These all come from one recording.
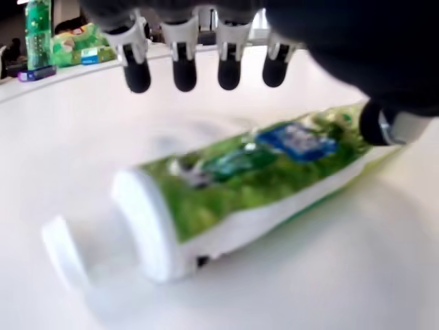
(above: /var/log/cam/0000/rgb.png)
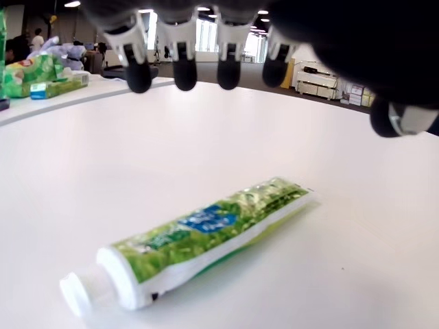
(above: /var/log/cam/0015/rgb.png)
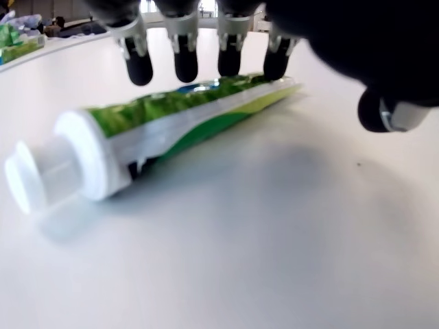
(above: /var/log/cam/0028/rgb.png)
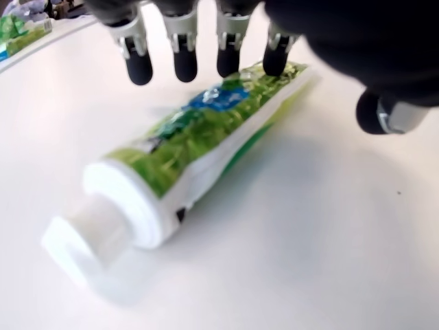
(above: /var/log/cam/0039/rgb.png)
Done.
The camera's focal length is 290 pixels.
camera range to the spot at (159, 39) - 10 inches
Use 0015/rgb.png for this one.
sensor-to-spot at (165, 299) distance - 4 inches
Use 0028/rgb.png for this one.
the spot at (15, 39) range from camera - 18 inches
